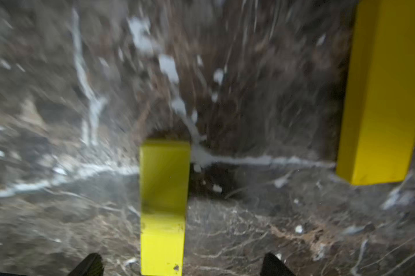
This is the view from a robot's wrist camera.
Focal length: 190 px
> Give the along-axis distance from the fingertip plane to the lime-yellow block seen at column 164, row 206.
That'd be 1.1 in.
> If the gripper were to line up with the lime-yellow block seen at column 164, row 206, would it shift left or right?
Left, I think.
